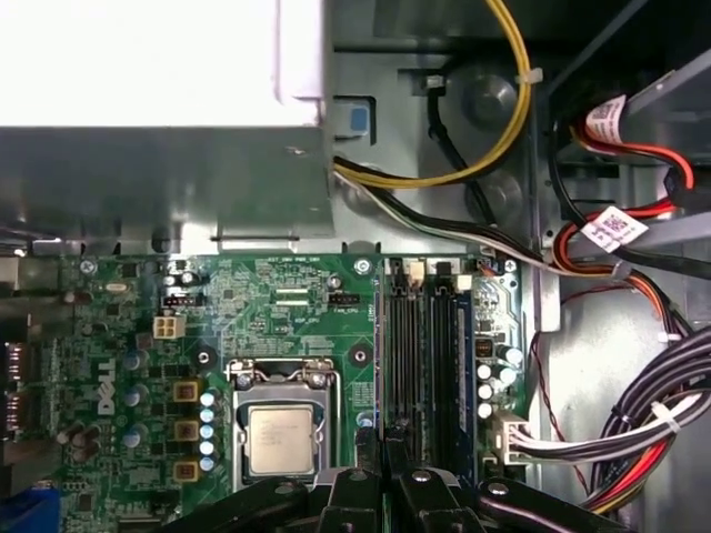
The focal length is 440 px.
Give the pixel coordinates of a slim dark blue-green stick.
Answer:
(458, 355)

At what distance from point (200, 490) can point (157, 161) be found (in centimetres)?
17.3

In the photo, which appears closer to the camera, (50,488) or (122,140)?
(122,140)

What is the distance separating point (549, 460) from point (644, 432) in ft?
0.123

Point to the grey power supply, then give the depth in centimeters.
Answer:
[156, 177], 10.6 centimeters

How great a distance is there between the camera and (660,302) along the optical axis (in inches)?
7.24

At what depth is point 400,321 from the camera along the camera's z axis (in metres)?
0.211

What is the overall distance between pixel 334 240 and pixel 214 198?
0.326ft

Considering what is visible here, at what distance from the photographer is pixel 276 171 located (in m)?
0.102

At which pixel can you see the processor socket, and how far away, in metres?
(280, 435), 0.204 metres

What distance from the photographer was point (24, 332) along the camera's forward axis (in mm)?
179

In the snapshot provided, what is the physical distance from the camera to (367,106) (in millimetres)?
233

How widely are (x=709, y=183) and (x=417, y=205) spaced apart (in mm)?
120

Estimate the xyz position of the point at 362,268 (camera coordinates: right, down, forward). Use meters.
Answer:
(0.004, -0.002, 0.215)

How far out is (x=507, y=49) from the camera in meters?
0.229

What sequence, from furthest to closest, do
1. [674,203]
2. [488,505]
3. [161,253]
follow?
[161,253] > [674,203] > [488,505]

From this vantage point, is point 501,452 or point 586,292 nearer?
point 501,452

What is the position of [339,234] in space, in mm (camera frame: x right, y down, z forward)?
(-8, -19, 226)

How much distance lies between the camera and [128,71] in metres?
0.074

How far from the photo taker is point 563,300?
23.0 centimetres
